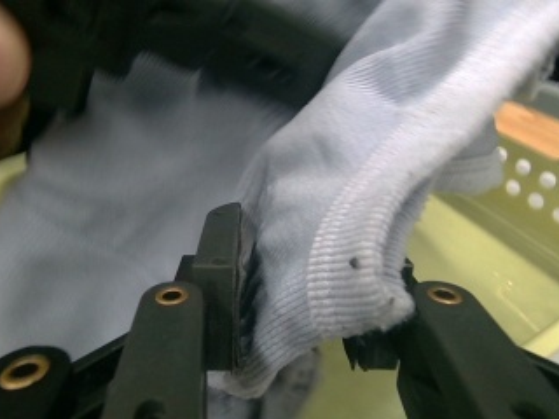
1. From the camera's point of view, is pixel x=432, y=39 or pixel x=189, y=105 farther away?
Pixel x=189, y=105.
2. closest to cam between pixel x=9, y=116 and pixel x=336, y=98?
Pixel x=336, y=98.
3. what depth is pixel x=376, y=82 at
83 mm.
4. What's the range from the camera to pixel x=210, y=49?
93 mm.
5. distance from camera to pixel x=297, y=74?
107 mm.
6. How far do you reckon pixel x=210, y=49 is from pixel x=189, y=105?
34 mm.
